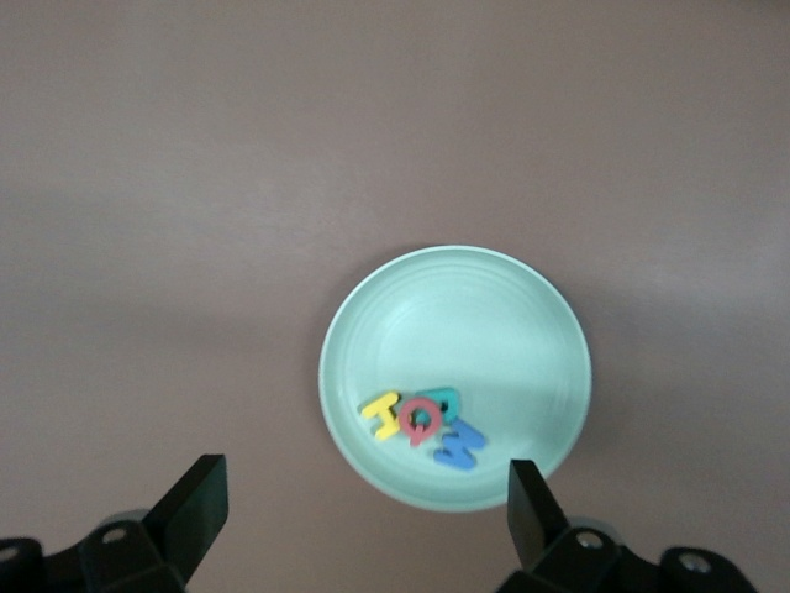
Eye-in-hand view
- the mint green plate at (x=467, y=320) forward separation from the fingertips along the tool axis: 20.9 centimetres
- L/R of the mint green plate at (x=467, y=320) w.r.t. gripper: Right
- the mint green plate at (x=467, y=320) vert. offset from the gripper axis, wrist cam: 3.0 centimetres up
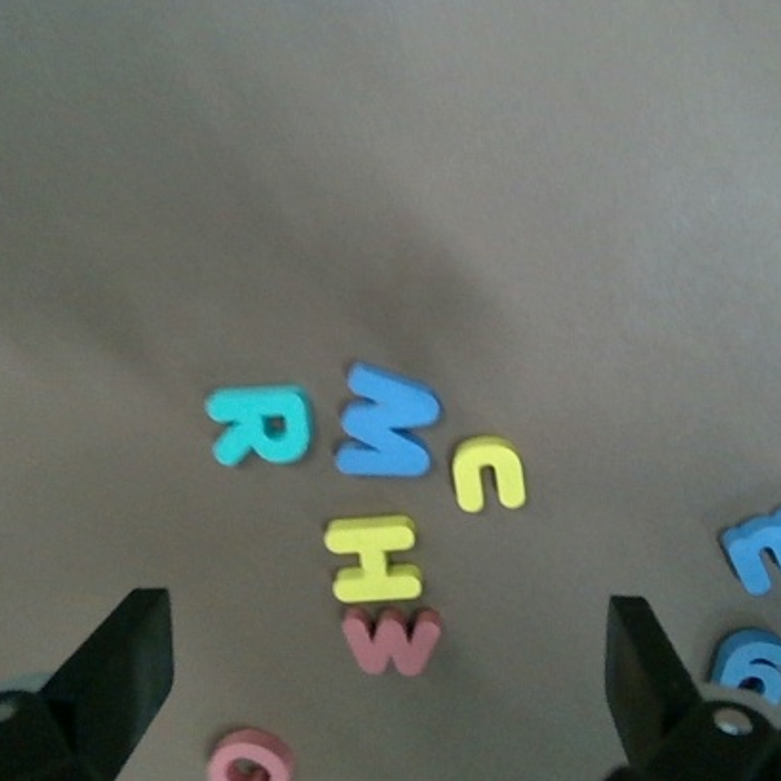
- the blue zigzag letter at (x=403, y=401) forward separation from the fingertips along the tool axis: 8.7 centimetres
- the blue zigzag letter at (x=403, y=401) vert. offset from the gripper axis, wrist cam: 3.8 centimetres up
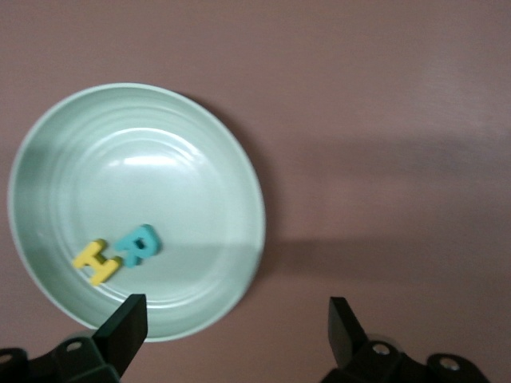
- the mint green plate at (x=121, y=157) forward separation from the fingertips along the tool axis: 9.1 centimetres
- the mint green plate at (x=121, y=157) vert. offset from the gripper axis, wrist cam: 8.5 centimetres up
